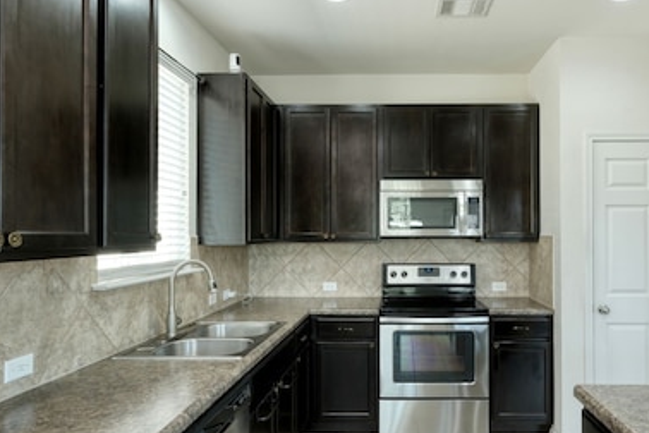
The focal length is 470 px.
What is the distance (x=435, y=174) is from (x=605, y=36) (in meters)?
1.53

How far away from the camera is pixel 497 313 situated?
3259 mm

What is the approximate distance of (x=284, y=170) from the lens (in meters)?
3.88

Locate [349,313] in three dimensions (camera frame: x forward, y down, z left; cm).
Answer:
(345, 71, -20)

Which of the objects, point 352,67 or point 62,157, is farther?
point 352,67

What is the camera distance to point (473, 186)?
3615 mm

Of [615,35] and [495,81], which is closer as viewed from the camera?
[615,35]

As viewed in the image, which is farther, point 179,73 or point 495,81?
point 495,81

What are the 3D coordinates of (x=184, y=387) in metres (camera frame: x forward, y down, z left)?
(1.74, 0.60, 0.48)

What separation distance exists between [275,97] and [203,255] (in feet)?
5.52

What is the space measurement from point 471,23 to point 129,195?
2.33m

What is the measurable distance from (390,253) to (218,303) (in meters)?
1.44

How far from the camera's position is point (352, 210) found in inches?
149

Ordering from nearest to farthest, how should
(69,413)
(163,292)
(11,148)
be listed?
(11,148) → (69,413) → (163,292)

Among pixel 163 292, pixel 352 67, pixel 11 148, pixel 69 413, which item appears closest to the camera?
pixel 11 148

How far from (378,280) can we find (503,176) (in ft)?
4.47

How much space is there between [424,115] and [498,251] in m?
1.30

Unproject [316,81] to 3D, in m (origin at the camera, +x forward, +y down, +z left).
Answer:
(4.19, -1.17, 0.03)

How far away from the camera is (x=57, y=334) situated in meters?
1.95

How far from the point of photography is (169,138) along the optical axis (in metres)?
2.92

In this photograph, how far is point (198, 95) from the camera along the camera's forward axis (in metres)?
3.19

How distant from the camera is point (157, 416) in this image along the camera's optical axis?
4.85 feet

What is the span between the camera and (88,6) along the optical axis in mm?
1567
